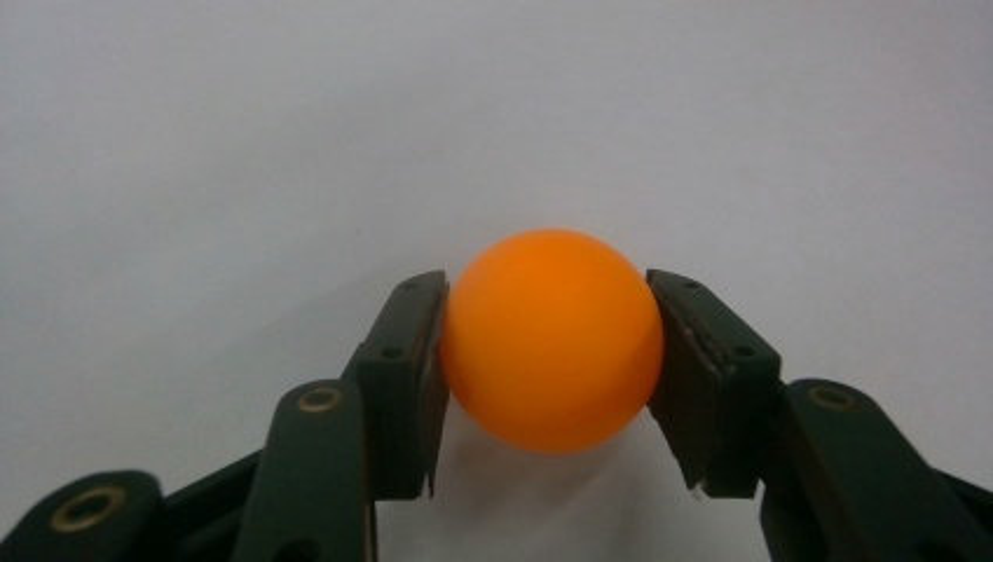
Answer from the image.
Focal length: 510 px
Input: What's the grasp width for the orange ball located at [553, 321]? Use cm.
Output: 3.6
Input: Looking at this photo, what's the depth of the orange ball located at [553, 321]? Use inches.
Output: 3.0
